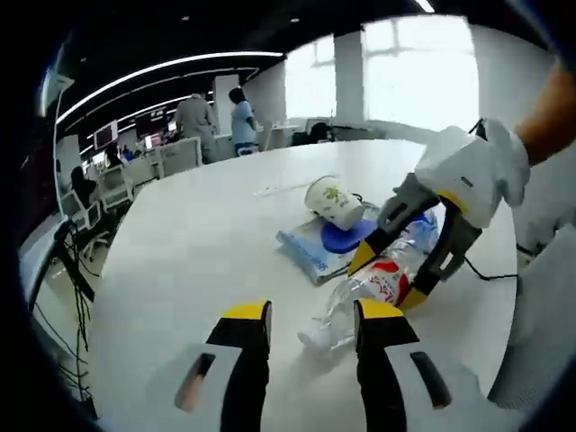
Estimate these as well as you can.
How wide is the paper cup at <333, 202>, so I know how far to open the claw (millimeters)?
around 58 millimeters

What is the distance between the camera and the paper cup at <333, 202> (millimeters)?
around 289 millimeters

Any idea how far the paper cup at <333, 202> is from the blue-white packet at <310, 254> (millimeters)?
around 85 millimeters

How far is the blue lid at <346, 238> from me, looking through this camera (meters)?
around 0.296 meters

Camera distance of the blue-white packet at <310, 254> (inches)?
around 10.8 inches

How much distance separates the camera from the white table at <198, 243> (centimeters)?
around 30.8 centimeters

